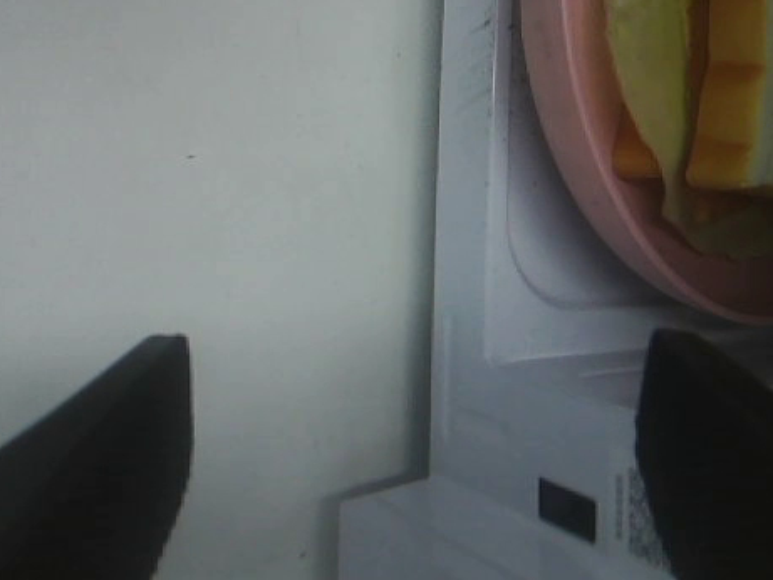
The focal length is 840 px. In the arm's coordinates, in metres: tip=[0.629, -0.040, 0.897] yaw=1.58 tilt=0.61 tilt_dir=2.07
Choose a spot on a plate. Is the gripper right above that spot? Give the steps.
Plate: at (555, 57)
Where the gripper would land: (132, 238)
Gap right in the image ~ 0.095 m
Gap up in the image ~ 0.054 m
Image right, in the arm's axes = (cos(yaw), sin(yaw)) = (cos(1.58), sin(1.58)) = (-0.009, 1.000)
Image up, in the arm's axes = (-sin(yaw), cos(yaw)) = (-1.000, -0.009)
Move = gap right * image right + gap up * image up = 0.095 * (-0.009, 1.000) + 0.054 * (-1.000, -0.009) = (-0.055, 0.095) m
Goal = tip + move = (0.629, -0.040) + (-0.055, 0.095) = (0.574, 0.055) m
Distance to move = sqrt((-0.055)**2 + 0.095**2) = 0.110 m
Lined up (within 0.02 m)? 0.110 >= 0.02, so no
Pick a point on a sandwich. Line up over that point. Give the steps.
Sandwich: at (736, 24)
Where the gripper would land: (132, 238)
Gap right in the image ~ 0.165 m
Gap up in the image ~ 0.066 m
Image right, in the arm's axes = (cos(yaw), sin(yaw)) = (cos(1.58), sin(1.58)) = (-0.009, 1.000)
Image up, in the arm's axes = (-sin(yaw), cos(yaw)) = (-1.000, -0.009)
Move = gap right * image right + gap up * image up = 0.165 * (-0.009, 1.000) + 0.066 * (-1.000, -0.009) = (-0.067, 0.164) m
Goal = tip + move = (0.629, -0.040) + (-0.067, 0.164) = (0.562, 0.124) m
Distance to move = sqrt((-0.067)**2 + 0.164**2) = 0.177 m
Lined up already (within 0.02 m)? 0.177 >= 0.02, so no
